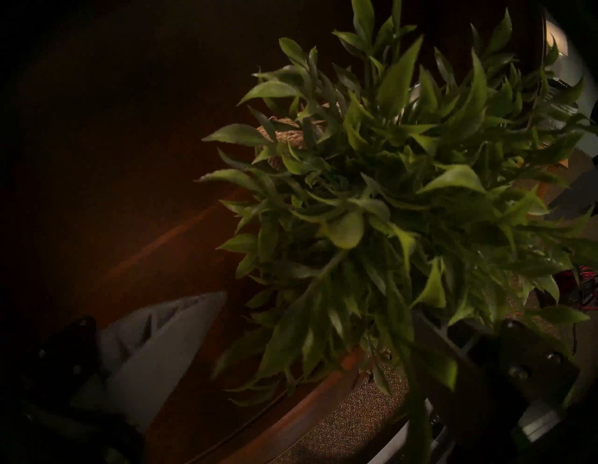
Tell me how far into the scene the surface at (133, 219) sits, measured from the camera.

approximately 29.4 cm

Tell me how far into the scene the surface at (223, 80) sits, measured from the camera.

approximately 27.5 cm

Tell me how far into the scene the surface at (208, 229) sits, measured from the camera.

approximately 33.0 cm

Tell me how far into the scene the surface at (147, 337) sits, measured from the camera.

approximately 6.8 cm

Tell me how far into the scene the surface at (366, 445) sits, measured from the camera.

approximately 65.0 cm

Tell me how far into the scene the surface at (388, 435) sits, measured from the camera.

approximately 65.9 cm

